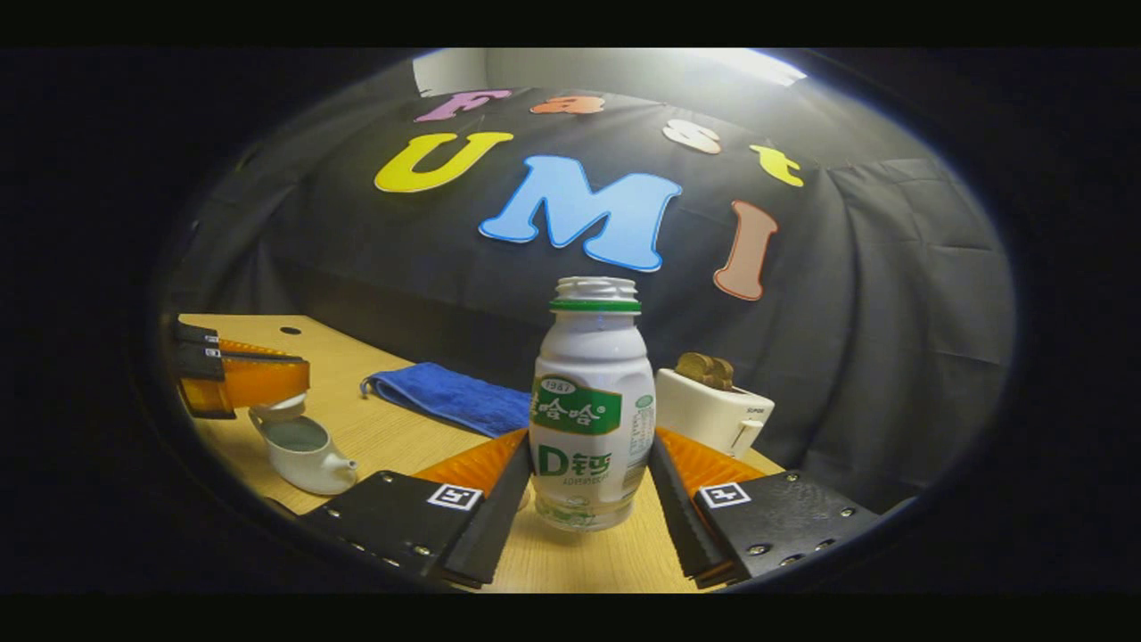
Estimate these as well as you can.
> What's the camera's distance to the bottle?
101 mm.
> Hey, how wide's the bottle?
54 mm.
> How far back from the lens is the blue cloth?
314 mm.
